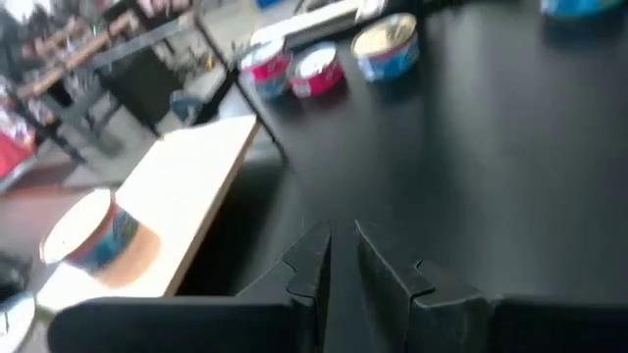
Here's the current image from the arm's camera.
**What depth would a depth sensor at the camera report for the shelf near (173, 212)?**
Approx. 356 mm.

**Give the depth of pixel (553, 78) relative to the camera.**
Approx. 309 mm.

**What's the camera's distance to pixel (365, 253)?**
Approx. 91 mm.

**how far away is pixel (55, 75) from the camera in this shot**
Approx. 3002 mm.

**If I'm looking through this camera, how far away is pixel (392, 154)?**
Approx. 334 mm.

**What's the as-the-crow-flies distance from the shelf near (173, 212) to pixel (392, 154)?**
Approx. 249 mm.

